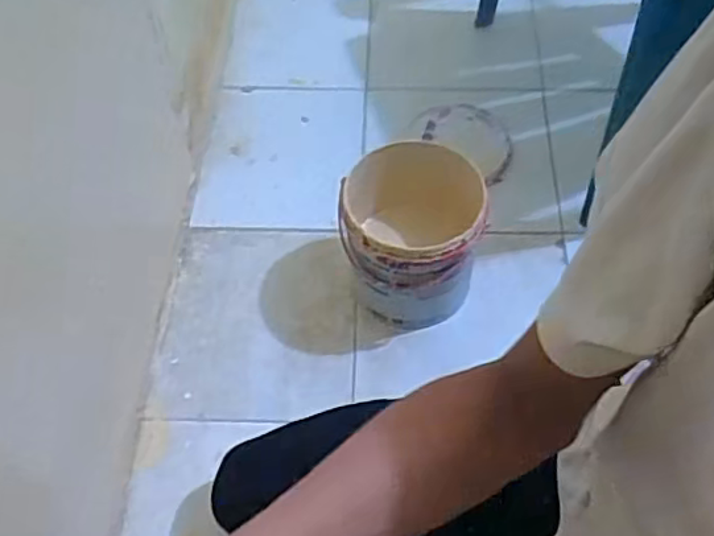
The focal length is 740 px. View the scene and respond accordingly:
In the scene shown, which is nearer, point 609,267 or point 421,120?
point 609,267

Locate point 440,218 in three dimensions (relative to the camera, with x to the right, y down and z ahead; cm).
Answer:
(11.8, -7.0, 105.3)

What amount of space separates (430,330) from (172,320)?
35.1 centimetres

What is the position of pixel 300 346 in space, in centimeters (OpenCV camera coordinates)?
(-7.5, 10.4, 99.1)

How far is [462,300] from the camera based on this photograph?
1.009 m

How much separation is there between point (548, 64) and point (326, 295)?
1.910 feet

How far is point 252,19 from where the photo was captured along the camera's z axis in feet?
4.097

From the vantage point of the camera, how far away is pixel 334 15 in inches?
50.98

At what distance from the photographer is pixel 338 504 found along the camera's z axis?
35.7 centimetres

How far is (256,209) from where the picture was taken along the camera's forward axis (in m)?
1.107

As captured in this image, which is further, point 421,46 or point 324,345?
point 421,46

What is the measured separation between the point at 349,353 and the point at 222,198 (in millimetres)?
315

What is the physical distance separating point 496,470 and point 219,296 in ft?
2.255

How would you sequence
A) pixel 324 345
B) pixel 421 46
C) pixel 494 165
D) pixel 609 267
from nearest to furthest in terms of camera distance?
1. pixel 609 267
2. pixel 324 345
3. pixel 494 165
4. pixel 421 46

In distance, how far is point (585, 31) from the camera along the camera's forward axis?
129.7cm

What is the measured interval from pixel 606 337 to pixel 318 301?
72.0cm

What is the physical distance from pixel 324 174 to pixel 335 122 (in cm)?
11.3

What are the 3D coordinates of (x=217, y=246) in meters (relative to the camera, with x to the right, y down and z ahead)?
(-0.202, -0.031, 1.075)

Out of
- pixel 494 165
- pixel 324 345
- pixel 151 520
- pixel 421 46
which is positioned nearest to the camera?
pixel 151 520

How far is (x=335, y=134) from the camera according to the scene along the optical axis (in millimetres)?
1210

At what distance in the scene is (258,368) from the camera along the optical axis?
0.969 metres

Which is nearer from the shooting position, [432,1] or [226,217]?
[226,217]

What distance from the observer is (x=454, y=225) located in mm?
1072
